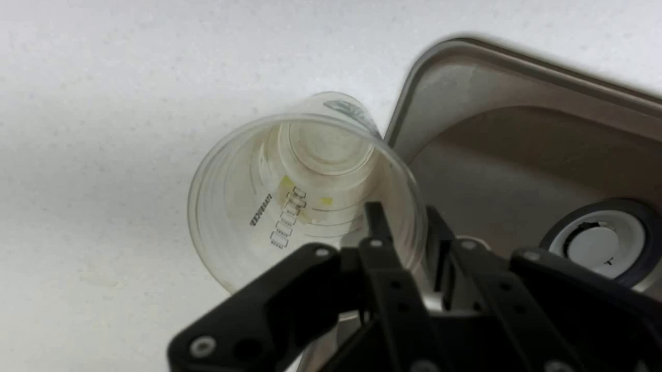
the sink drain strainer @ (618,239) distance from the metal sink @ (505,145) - 273 mm.
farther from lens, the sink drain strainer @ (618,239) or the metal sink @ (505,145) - The sink drain strainer.
